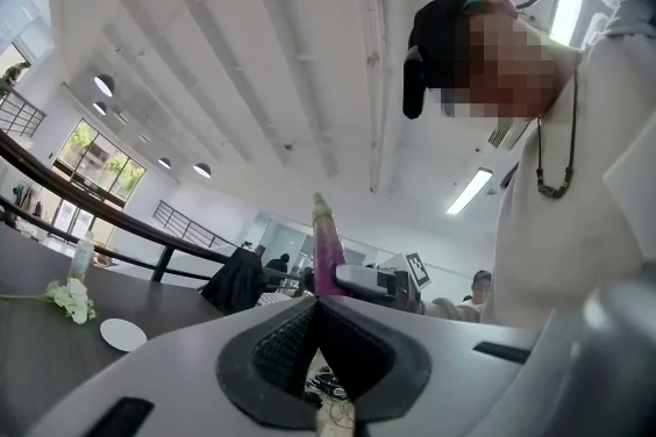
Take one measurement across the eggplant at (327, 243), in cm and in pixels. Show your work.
Actual span ≈ 3.6 cm
Edges: (313, 245), (340, 243)
Span in pixels = √((340 − 313)² + (245 − 243)²) = 27 px
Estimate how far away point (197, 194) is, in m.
5.736
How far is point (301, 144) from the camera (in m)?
3.898
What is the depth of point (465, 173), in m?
2.313
